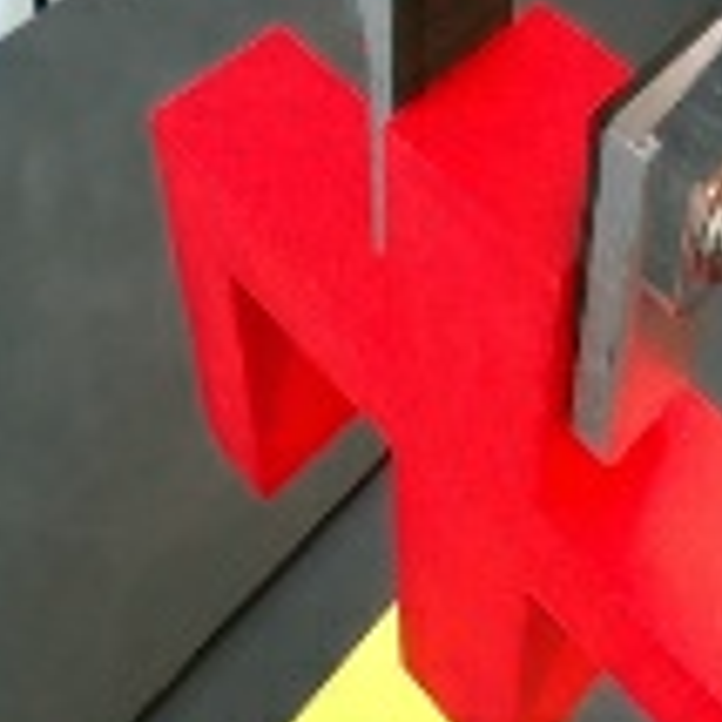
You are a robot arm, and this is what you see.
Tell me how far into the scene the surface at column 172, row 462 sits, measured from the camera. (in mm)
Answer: ~473 mm
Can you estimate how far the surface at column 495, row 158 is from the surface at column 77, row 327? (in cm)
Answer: ~34.1 cm
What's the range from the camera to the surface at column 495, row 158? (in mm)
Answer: ~148 mm
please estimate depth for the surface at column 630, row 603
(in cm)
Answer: ~15.0 cm
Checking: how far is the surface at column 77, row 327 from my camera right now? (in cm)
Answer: ~46.0 cm
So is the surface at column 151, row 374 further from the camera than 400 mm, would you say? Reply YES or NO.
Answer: YES
